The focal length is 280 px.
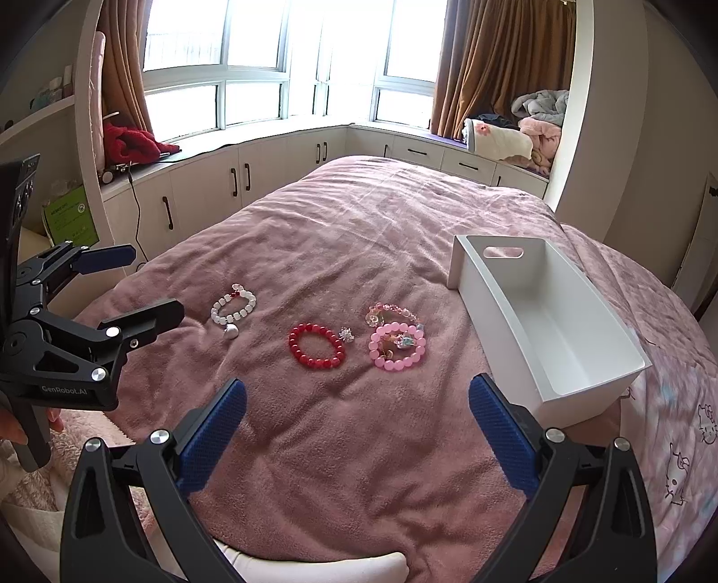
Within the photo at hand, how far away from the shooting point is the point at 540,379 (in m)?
0.191

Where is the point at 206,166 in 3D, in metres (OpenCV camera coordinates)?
(-0.584, -0.509, 0.855)

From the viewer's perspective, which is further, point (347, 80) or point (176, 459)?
point (347, 80)

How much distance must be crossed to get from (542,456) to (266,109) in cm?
241.2

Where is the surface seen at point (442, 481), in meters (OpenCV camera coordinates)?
(0.082, 0.180, 0.218)

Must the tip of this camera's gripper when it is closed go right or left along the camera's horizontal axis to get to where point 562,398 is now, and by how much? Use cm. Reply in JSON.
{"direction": "right", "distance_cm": 17.3}

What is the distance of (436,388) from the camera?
29.9cm

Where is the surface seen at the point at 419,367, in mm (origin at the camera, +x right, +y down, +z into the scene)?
(74, 84, 324)

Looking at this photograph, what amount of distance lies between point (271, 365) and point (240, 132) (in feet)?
4.737

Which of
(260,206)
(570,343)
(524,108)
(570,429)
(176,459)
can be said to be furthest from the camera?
(524,108)

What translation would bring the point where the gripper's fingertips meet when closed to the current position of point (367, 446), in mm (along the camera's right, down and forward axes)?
(8, 111, 117)

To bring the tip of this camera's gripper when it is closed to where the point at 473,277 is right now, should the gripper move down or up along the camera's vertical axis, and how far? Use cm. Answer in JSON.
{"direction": "up", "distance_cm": 6.6}

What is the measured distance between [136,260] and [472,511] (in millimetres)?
1055

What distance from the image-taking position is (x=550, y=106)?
1.216 metres

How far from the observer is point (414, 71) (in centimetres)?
174.7

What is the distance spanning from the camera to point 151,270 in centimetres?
38.6

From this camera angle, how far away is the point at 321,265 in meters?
0.450

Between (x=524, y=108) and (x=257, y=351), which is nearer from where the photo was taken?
(x=257, y=351)

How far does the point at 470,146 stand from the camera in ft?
4.799

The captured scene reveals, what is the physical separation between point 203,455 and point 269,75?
2322 millimetres

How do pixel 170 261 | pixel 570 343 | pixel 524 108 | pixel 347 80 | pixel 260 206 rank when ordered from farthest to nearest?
pixel 347 80 → pixel 524 108 → pixel 260 206 → pixel 170 261 → pixel 570 343

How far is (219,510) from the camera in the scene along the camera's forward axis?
17.7 centimetres

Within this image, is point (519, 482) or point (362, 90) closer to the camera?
point (519, 482)

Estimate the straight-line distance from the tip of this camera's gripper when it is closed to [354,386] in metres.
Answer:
0.180

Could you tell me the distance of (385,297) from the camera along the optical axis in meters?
0.411

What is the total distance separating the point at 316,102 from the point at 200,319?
2695mm

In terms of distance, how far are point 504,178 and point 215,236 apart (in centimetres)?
173.3
